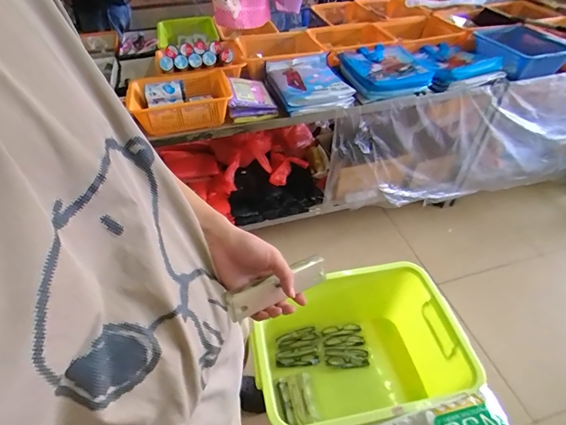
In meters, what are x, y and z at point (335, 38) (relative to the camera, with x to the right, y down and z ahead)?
(0.305, -1.013, 2.005)

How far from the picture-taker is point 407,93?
4.798 ft

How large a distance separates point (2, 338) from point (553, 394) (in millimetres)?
2361

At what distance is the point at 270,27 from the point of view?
187.9 cm

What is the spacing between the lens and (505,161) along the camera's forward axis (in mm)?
2111

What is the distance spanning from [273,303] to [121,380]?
0.701 ft

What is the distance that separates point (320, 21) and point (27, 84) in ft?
7.054

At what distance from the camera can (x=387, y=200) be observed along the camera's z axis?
1.888 metres

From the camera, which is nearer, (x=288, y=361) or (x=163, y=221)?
(x=163, y=221)

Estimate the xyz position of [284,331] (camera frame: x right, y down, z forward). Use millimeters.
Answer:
(6, 392, 1134)

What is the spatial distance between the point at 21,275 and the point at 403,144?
5.688 feet

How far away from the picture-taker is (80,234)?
0.273 metres

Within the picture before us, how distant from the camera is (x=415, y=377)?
3.638ft

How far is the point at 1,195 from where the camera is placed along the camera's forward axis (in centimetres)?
19.7

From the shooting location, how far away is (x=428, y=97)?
5.018ft

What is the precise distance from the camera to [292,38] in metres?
1.791

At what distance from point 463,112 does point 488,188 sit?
2.057 feet

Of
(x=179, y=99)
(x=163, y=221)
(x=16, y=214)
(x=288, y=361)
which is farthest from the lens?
(x=179, y=99)

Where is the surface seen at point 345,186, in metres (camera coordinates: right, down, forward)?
(0.339, -0.142, 1.866)

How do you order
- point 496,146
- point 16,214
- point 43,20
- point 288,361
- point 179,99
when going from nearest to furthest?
point 16,214 < point 43,20 < point 288,361 < point 179,99 < point 496,146

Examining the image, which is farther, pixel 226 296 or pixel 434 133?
pixel 434 133

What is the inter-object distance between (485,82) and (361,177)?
69.9 centimetres

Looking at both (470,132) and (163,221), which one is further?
(470,132)
